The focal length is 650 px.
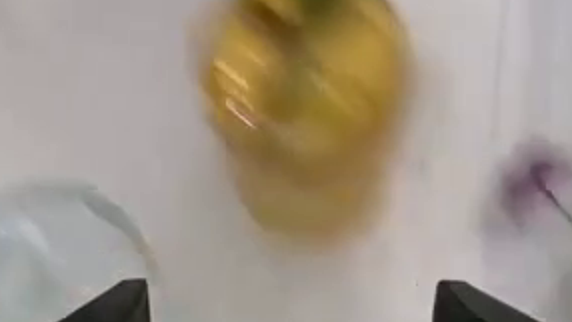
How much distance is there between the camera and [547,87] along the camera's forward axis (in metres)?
0.29

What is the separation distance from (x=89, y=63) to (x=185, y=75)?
49 mm

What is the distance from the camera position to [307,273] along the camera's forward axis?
0.26 metres

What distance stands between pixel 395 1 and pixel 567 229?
0.13 metres

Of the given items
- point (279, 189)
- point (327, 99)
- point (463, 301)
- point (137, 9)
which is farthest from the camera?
point (137, 9)

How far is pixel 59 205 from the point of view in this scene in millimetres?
281

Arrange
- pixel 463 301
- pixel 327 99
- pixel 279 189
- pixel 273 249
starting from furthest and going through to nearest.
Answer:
pixel 273 249
pixel 279 189
pixel 327 99
pixel 463 301

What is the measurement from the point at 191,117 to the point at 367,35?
12.7 cm

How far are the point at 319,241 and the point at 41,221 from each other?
0.12 meters

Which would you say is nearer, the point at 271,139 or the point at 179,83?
the point at 271,139

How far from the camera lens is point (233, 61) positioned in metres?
0.19

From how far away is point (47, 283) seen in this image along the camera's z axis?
26.7cm

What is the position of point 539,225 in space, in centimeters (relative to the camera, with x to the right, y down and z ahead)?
(10.0, 2.6, 26.3)

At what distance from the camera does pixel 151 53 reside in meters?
0.31

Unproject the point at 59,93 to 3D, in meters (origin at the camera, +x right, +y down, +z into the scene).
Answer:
(-0.109, -0.032, 0.304)

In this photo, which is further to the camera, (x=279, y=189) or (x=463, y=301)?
(x=279, y=189)

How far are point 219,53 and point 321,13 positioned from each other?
0.101 feet

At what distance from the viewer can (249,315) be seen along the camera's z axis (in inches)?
10.08

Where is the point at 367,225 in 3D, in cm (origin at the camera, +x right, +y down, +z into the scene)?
(3.2, 2.7, 26.8)

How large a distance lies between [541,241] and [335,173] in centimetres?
10.9

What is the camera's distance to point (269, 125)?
183 mm

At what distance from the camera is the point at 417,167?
277mm

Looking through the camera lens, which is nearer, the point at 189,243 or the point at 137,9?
the point at 189,243
